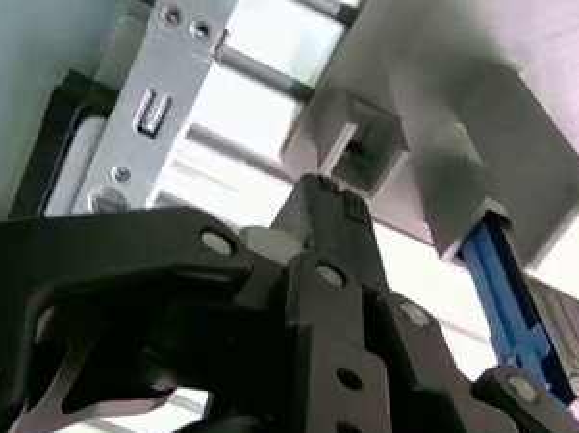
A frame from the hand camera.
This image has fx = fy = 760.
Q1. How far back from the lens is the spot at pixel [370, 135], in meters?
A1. About 0.348 m.

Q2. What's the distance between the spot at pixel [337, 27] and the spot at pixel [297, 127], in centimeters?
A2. About 4.9 cm.

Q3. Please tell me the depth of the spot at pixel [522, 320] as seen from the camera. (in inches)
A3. About 10.9 in.

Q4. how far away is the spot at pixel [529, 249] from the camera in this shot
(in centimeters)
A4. About 23.1 cm.

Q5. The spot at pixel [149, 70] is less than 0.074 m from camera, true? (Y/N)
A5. N.

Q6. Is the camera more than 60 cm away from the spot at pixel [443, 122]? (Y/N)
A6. N.

